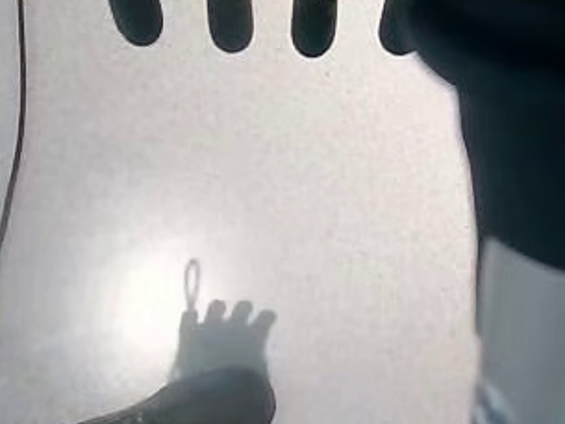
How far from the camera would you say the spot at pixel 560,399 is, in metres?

0.10 m

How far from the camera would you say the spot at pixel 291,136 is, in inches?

26 in

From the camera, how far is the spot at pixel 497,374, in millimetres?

102 mm

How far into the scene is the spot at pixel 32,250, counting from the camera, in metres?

0.56 m

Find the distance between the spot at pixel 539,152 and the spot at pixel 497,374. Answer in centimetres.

5 cm

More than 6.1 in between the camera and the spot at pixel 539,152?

No

